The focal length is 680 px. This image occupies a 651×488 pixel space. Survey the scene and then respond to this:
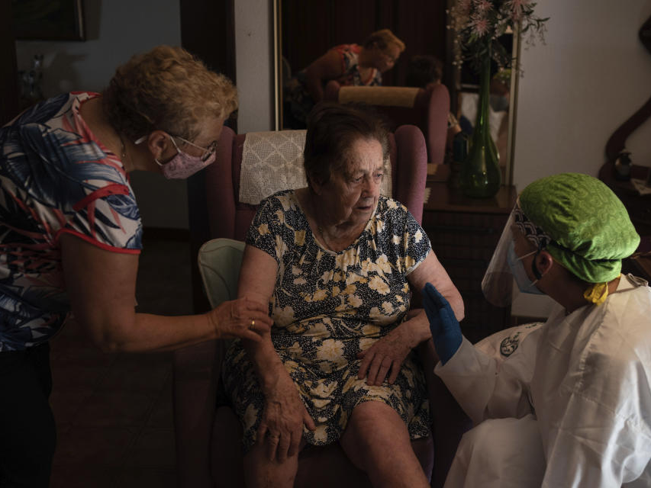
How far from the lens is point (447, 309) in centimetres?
159

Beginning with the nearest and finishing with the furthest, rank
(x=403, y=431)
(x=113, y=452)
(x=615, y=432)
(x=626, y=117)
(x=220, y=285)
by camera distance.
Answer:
(x=615, y=432) < (x=403, y=431) < (x=220, y=285) < (x=113, y=452) < (x=626, y=117)

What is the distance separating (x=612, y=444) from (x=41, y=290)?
111cm

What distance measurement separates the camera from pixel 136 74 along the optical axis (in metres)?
1.27

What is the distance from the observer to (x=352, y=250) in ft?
6.00

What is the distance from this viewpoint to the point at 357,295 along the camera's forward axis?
181 cm

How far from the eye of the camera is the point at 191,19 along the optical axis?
2.77 meters

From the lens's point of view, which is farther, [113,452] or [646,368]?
[113,452]

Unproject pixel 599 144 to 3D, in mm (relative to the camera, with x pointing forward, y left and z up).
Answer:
(2897, -1179, 429)

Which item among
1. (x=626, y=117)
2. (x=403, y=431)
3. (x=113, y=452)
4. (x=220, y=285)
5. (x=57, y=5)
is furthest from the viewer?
(x=57, y=5)

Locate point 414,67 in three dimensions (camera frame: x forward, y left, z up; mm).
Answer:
(2836, -371, 740)

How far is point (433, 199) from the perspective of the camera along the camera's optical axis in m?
2.67

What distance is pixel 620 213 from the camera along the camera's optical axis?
1306 mm

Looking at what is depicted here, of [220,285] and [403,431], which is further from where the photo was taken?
[220,285]

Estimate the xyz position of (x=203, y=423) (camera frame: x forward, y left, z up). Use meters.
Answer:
(1.62, 0.29, -0.43)

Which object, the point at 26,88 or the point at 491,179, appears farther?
the point at 26,88

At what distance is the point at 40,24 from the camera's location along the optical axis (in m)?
4.53

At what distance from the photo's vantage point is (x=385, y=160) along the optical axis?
1853 mm

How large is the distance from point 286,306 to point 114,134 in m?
0.68

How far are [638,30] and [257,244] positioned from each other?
195 centimetres

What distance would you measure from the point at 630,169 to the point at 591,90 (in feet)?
1.22

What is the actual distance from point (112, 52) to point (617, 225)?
4055 mm

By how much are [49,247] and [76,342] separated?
220 cm
